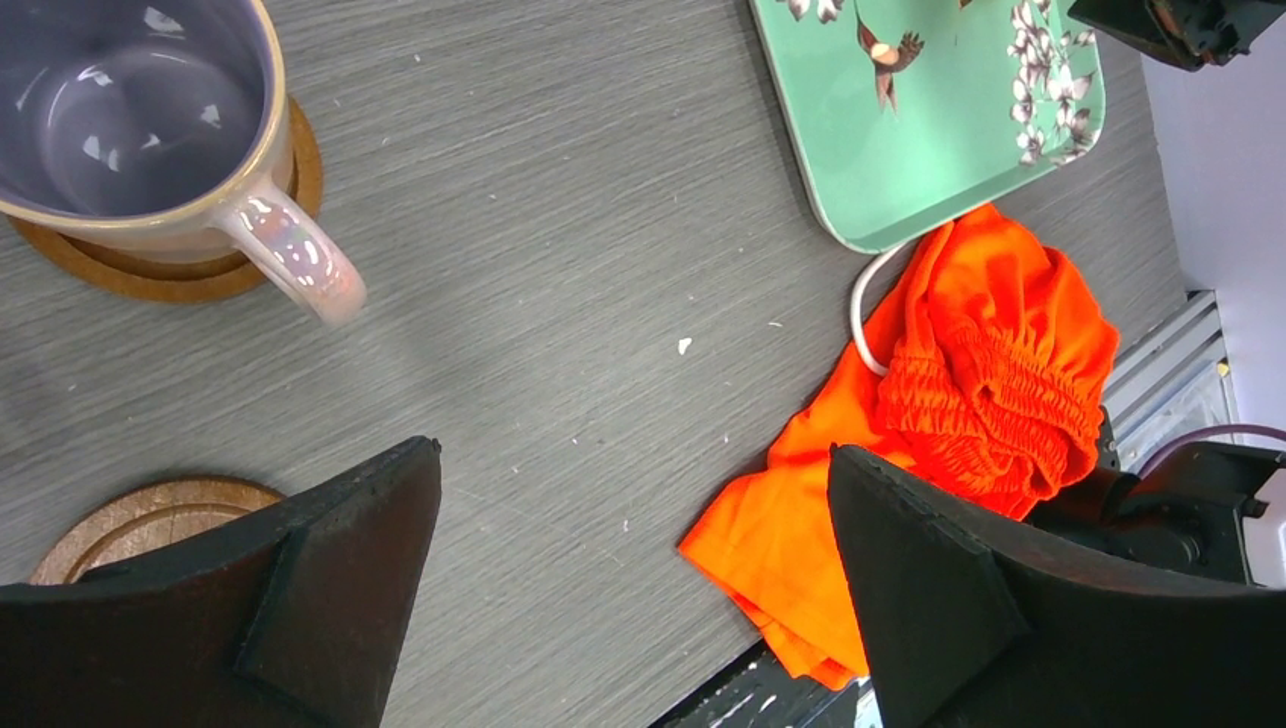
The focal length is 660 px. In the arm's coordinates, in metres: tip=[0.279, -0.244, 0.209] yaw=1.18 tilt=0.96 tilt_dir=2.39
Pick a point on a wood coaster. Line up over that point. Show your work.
Wood coaster: at (172, 508)
Going straight down, the gripper lands at: (462, 404)
Error right in the image ~ -0.118 m
Error up in the image ~ -0.040 m
Image right, in the arm's axes = (cos(yaw), sin(yaw)) = (cos(1.18), sin(1.18)) = (0.381, 0.925)
Image up, in the arm's axes = (-sin(yaw), cos(yaw)) = (-0.925, 0.381)
Move = error right * image right + error up * image up = -0.118 * (0.381, 0.925) + (-0.040) * (-0.925, 0.381) = (-0.008, -0.124) m
Target = tip + move = (0.279, -0.244) + (-0.008, -0.124) = (0.271, -0.368) m
Length of the move = sqrt((-0.008)**2 + (-0.124)**2) = 0.124 m
Lined up to begin with (within 0.02 m)? 0.124 >= 0.02, so no
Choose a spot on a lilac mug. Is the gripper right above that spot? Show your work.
Lilac mug: at (144, 125)
Going straight down, the gripper lands at: (462, 404)
Error right in the image ~ -0.127 m
Error up in the image ~ 0.113 m
Image right, in the arm's axes = (cos(yaw), sin(yaw)) = (cos(1.18), sin(1.18)) = (0.381, 0.925)
Image up, in the arm's axes = (-sin(yaw), cos(yaw)) = (-0.925, 0.381)
Move = error right * image right + error up * image up = -0.127 * (0.381, 0.925) + 0.113 * (-0.925, 0.381) = (-0.153, -0.074) m
Target = tip + move = (0.279, -0.244) + (-0.153, -0.074) = (0.126, -0.318) m
Length of the move = sqrt((-0.153)**2 + (-0.074)**2) = 0.170 m
Lined up (within 0.02 m)? 0.170 >= 0.02, so no
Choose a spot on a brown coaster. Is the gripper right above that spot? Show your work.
Brown coaster: at (216, 279)
Going straight down, the gripper lands at: (462, 404)
Error right in the image ~ -0.102 m
Error up in the image ~ 0.053 m
Image right, in the arm's axes = (cos(yaw), sin(yaw)) = (cos(1.18), sin(1.18)) = (0.381, 0.925)
Image up, in the arm's axes = (-sin(yaw), cos(yaw)) = (-0.925, 0.381)
Move = error right * image right + error up * image up = -0.102 * (0.381, 0.925) + 0.053 * (-0.925, 0.381) = (-0.088, -0.074) m
Target = tip + move = (0.279, -0.244) + (-0.088, -0.074) = (0.191, -0.318) m
Length of the move = sqrt((-0.088)**2 + (-0.074)**2) = 0.115 m
Lined up (within 0.02 m)? 0.115 >= 0.02, so no
